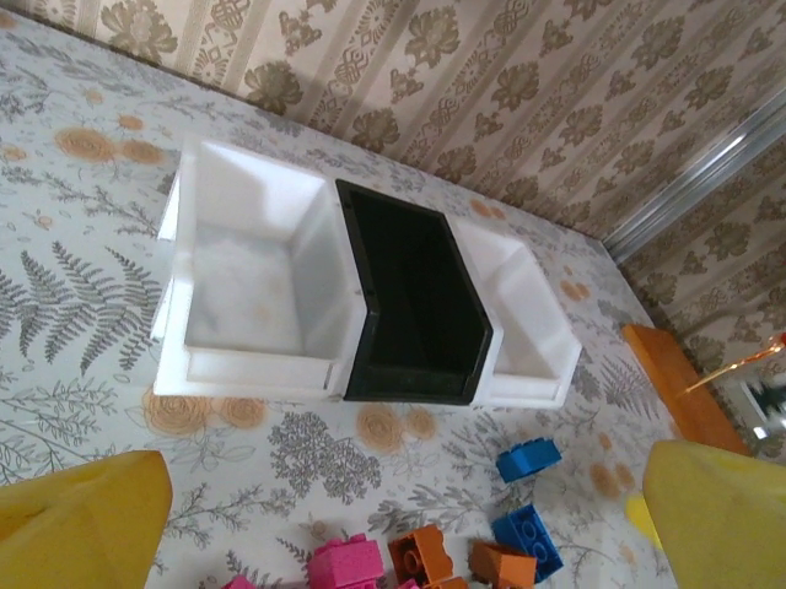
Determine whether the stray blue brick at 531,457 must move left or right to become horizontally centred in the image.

left

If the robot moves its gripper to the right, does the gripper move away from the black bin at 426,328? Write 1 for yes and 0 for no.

0

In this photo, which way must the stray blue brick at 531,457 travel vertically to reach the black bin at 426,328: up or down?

up

